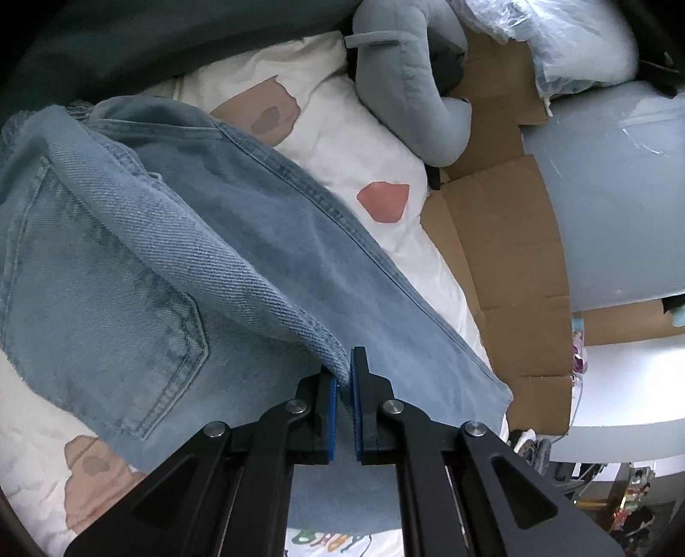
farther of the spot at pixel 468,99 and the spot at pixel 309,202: The spot at pixel 468,99
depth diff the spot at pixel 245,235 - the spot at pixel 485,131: -16.4cm
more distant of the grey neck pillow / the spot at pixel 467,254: The spot at pixel 467,254
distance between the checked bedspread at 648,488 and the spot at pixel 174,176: No checked bedspread in this image
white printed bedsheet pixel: 343,142
